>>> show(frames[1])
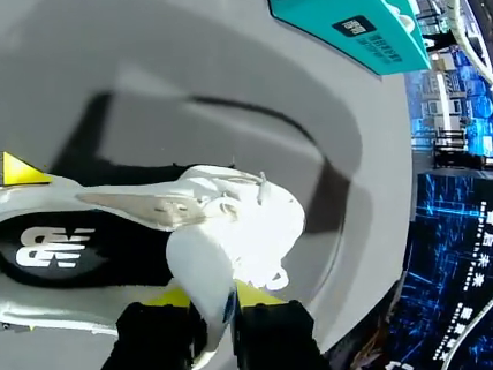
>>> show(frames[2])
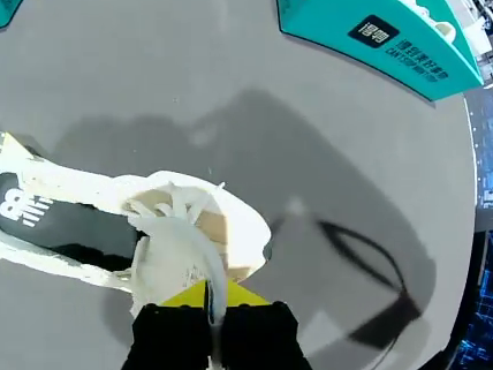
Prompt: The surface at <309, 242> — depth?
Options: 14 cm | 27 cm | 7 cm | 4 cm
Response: 27 cm

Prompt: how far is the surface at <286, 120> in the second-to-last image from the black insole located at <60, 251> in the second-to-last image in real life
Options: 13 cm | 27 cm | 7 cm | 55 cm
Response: 27 cm

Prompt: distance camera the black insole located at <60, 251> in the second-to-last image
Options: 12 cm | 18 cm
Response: 12 cm

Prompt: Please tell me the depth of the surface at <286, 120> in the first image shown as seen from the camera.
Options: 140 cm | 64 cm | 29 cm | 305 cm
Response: 29 cm

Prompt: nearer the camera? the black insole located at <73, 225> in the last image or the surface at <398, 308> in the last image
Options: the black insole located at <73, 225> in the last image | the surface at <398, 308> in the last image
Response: the black insole located at <73, 225> in the last image

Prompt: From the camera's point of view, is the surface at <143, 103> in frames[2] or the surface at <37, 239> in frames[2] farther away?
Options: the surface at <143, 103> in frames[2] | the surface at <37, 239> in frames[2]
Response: the surface at <143, 103> in frames[2]

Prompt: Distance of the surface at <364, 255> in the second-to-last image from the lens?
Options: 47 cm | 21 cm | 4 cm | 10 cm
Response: 47 cm

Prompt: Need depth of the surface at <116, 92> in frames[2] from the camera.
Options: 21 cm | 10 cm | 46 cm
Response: 21 cm

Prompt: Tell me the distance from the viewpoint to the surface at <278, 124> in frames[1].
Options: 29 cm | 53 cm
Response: 29 cm

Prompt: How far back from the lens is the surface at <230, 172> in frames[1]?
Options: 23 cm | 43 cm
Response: 23 cm

